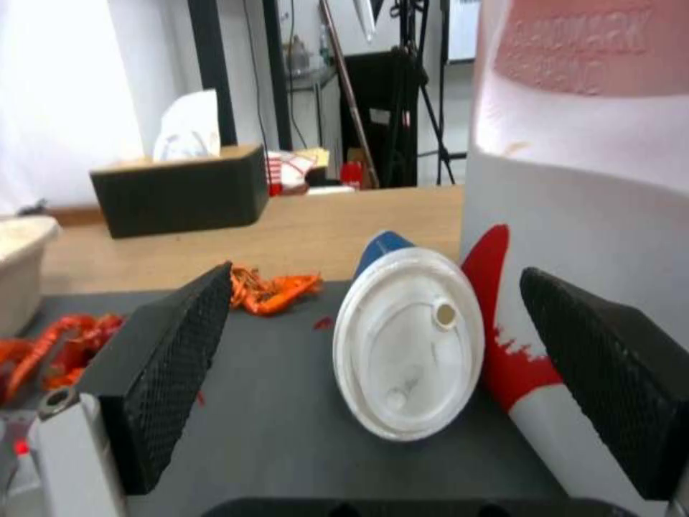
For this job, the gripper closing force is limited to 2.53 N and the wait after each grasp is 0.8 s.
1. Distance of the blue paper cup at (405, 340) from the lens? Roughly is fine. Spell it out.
Twenty-one centimetres.
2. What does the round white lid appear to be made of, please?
Plastic
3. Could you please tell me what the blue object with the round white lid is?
A disposable drink cup
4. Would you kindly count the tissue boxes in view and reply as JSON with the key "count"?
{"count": 1}
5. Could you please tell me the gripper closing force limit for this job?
2.53 N
